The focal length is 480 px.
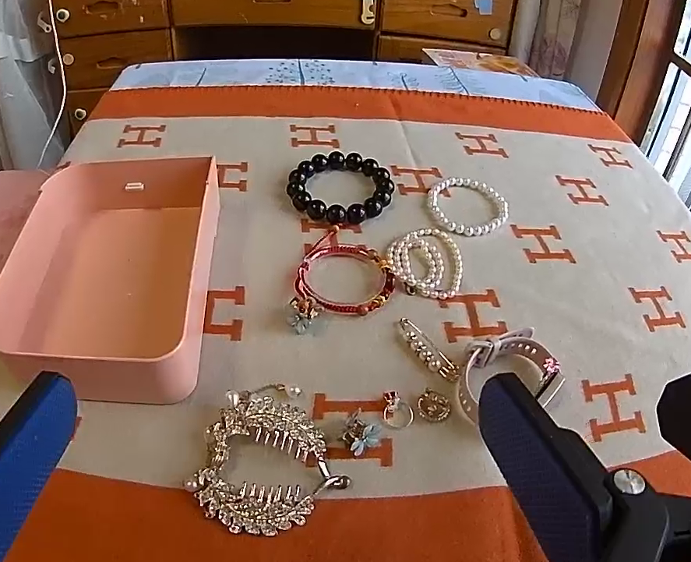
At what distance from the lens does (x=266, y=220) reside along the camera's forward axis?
362mm

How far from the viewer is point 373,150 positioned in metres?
0.441

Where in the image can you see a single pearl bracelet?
(467, 207)

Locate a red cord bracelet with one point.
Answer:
(343,285)

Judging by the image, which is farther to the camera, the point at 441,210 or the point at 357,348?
the point at 441,210

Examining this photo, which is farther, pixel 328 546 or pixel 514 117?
pixel 514 117

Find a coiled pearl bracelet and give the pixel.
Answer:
(426,262)

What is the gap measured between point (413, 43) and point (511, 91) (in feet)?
1.850

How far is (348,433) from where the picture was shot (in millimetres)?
245

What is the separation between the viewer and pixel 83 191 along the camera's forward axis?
33.0cm

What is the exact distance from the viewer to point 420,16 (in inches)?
39.11

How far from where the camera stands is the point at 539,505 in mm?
86

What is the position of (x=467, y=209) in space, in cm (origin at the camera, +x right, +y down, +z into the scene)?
(10.4, -5.8, 39.3)

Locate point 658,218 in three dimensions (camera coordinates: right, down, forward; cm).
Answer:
(32.7, -5.5, 41.6)

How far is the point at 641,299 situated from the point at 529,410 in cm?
31.3

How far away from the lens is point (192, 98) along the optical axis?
0.491 m

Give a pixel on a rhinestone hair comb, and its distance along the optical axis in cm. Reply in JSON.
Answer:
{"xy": [255, 455], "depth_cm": 23.7}

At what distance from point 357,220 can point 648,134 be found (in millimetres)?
910

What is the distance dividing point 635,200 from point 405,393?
1.133 ft

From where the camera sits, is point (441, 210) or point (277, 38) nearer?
point (441, 210)

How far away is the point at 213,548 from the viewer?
200 millimetres

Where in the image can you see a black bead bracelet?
[340, 187]

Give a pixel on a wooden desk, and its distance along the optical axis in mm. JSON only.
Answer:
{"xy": [276, 2], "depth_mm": 954}
